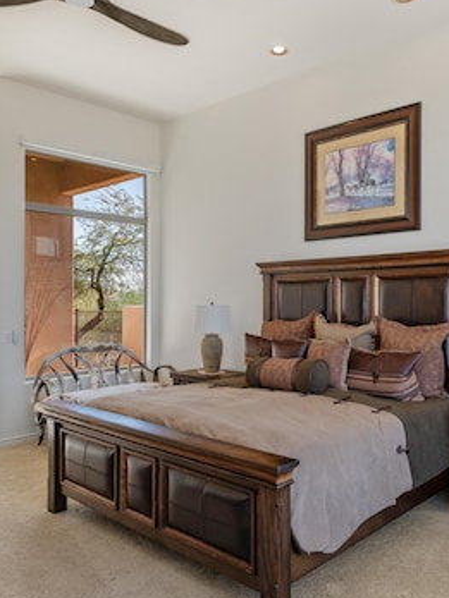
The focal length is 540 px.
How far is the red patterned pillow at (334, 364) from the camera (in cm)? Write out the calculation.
Edge pixels: (330, 339), (331, 387)
Physical span ~ 33.5 cm
Apparent span = sqrt((331 - 330)**2 + (387 - 339)**2) = 48 px
Depth = focal length * physical span / apparent span = 540 * 33.5 / 48 = 376.9 cm
